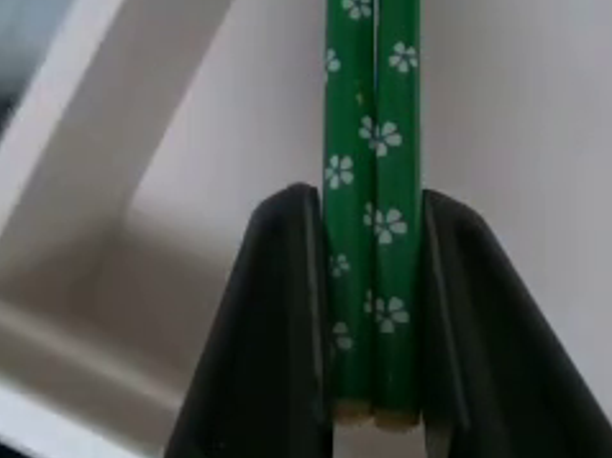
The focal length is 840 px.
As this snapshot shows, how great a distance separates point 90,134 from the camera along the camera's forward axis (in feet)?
1.273

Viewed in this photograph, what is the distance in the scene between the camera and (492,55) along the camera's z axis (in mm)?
482

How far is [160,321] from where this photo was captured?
1.505ft

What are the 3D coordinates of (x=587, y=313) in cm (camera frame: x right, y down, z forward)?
(15.4, 4.6, 46.1)

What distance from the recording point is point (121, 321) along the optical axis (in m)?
0.461

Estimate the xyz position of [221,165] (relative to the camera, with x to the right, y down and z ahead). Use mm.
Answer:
(-47, -35, 468)

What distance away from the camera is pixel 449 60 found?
483mm

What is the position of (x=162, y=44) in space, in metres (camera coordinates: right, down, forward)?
(-0.071, -0.091, 0.418)

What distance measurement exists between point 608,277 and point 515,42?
0.468ft

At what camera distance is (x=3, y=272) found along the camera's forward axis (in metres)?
0.354

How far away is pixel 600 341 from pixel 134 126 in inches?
10.78

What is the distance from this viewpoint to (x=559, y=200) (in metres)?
0.472

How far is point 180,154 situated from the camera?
0.471 metres

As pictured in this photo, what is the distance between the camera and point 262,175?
465 mm
